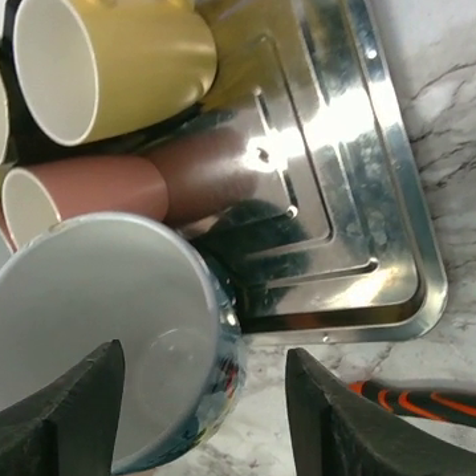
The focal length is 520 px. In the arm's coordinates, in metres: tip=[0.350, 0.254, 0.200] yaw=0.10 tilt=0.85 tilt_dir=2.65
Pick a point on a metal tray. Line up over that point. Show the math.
Metal tray: at (317, 226)
Where the gripper would land: (211, 353)
Gap right in the image ≈ -0.082 m (measured in the arm's xy plane; from this camera angle, the point appears right of the landing spot)
Gap up in the image ≈ -0.023 m (measured in the arm's xy plane; from this camera angle, the point appears above the landing spot)
Image right, in the arm's axes = (cos(yaw), sin(yaw)) = (cos(0.10), sin(0.10)) = (0.995, 0.100)
Image up, in the arm's axes = (-sin(yaw), cos(yaw)) = (-0.100, 0.995)
Move = gap right × image right + gap up × image up = -0.082 × (0.995, 0.100) + (-0.023) × (-0.100, 0.995) = (-0.079, -0.031) m
Target = tip + move = (0.350, 0.254) + (-0.079, -0.031) = (0.271, 0.223) m
Length of the move = √((-0.079)² + (-0.031)²) = 0.085 m
Lined up before the move (within 0.02 m)? 0.085 ≥ 0.02, so no
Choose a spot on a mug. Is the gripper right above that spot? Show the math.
Mug: at (141, 309)
Where the gripper would land: (211, 353)
Gap right in the image ≈ -0.065 m
Gap up in the image ≈ -0.017 m (measured in the arm's xy plane; from this camera angle, the point appears above the landing spot)
Image right, in the arm's axes = (cos(yaw), sin(yaw)) = (cos(0.10), sin(0.10)) = (0.995, 0.100)
Image up, in the arm's axes = (-sin(yaw), cos(yaw)) = (-0.100, 0.995)
Move = gap right × image right + gap up × image up = -0.065 × (0.995, 0.100) + (-0.017) × (-0.100, 0.995) = (-0.063, -0.023) m
Target = tip + move = (0.350, 0.254) + (-0.063, -0.023) = (0.287, 0.231) m
Length of the move = √((-0.063)² + (-0.023)²) = 0.067 m
Lined up (within 0.02 m)? 0.067 ≥ 0.02, so no
